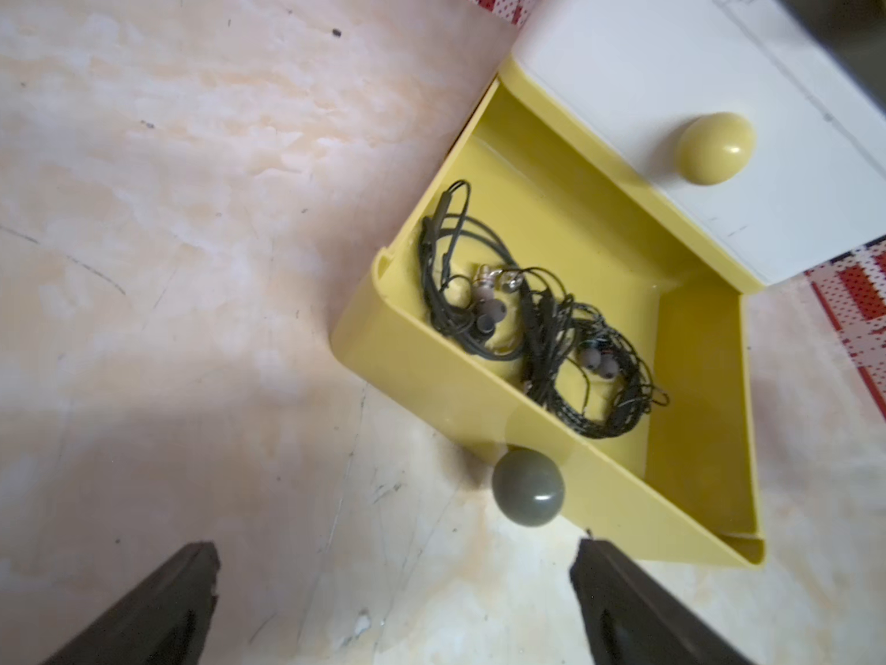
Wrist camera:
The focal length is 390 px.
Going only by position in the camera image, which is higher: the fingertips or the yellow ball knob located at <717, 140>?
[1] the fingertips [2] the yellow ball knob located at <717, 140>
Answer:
[2]
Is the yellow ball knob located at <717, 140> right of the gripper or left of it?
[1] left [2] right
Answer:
[2]
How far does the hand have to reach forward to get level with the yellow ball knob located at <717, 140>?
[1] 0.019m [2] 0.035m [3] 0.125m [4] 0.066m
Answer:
[3]
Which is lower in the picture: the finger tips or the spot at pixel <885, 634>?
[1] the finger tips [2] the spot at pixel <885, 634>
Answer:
[2]
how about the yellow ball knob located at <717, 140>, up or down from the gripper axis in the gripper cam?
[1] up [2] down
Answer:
[1]
